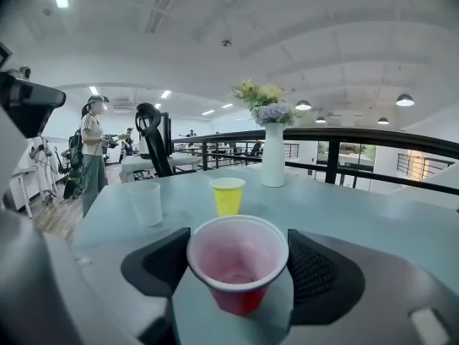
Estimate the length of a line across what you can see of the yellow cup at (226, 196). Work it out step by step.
True span ≈ 5.7 cm
Edges: (214, 196), (241, 196)
Span in the image = 241 − 214 = 27 px
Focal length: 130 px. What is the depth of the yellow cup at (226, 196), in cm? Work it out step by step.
Depth = focal length × true span / span in the image = 130 × 5.7 / 27 = 27.4 cm
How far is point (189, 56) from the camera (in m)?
2.311
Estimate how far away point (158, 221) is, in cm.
24.4
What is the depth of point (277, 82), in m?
4.240
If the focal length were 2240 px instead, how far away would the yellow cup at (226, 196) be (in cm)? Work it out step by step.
Depth = focal length × true span / span in the image = 2240 × 5.7 / 27 = 472.9 cm
